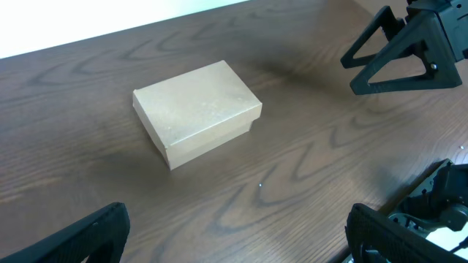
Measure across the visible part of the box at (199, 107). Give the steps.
Actual size ≈ 15.8 cm
Opposite edges: (182, 74), (218, 145)
Size in the image = sqrt((218 - 182)^2 + (145 - 74)^2) = 80 px
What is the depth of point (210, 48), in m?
0.659
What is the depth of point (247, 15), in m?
0.764
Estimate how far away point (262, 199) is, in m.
0.466
